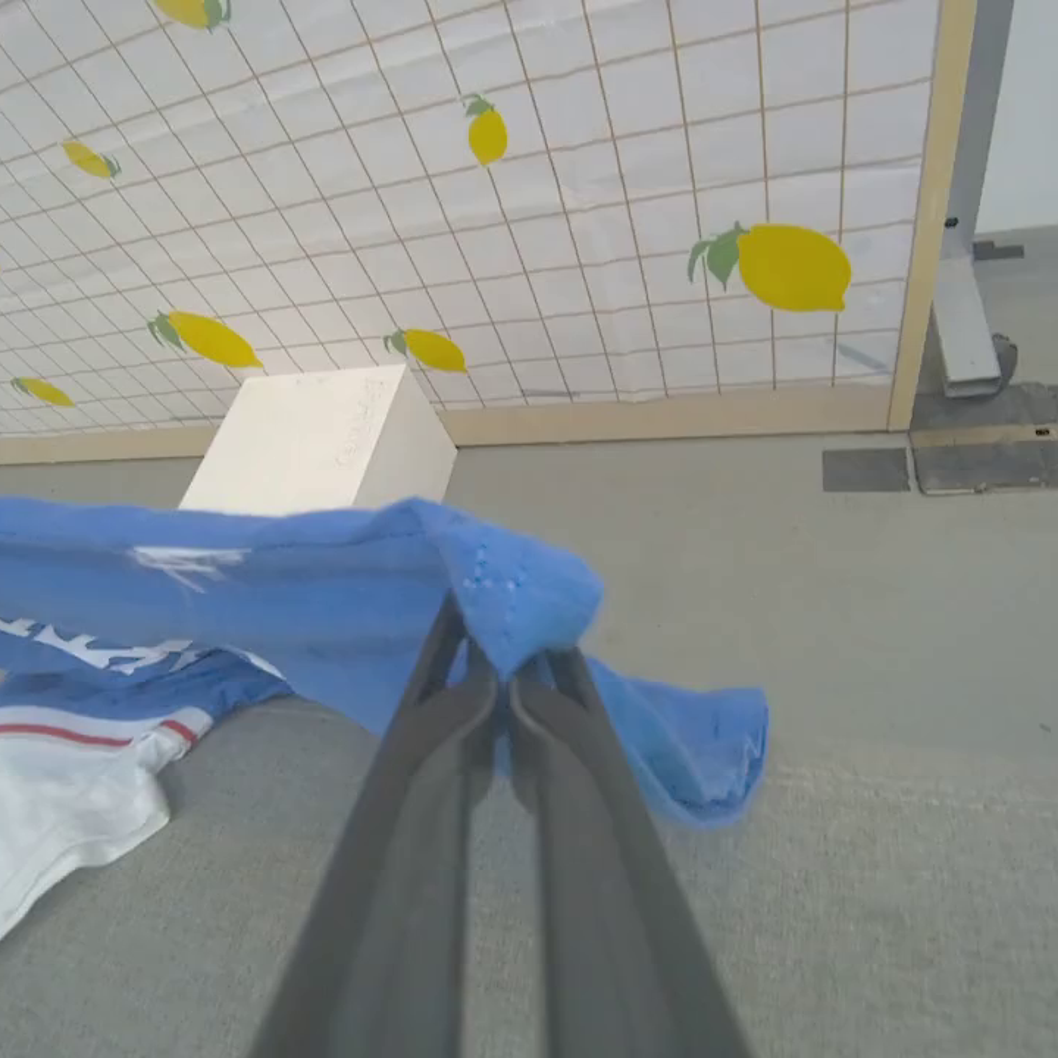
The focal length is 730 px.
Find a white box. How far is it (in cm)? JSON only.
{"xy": [321, 443], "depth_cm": 74.4}
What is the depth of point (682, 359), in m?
0.671
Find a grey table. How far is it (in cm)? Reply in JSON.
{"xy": [930, 913], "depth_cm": 20.0}
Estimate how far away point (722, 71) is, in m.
0.459
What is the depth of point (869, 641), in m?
0.584
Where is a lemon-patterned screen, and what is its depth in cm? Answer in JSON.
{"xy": [416, 177], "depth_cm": 57.6}
